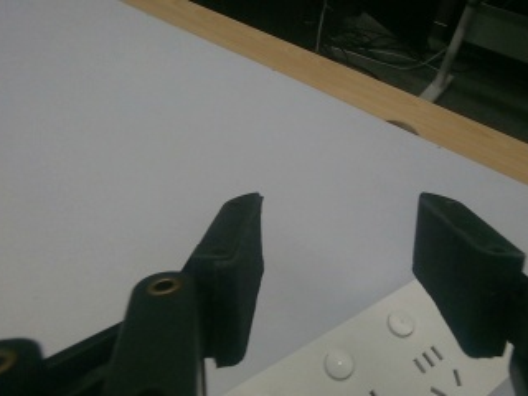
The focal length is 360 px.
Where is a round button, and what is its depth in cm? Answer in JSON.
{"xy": [337, 358], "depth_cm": 17.8}
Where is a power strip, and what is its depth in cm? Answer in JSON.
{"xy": [388, 355], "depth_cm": 18.4}
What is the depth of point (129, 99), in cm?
34.1
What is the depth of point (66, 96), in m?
0.338
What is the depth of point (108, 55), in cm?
38.6
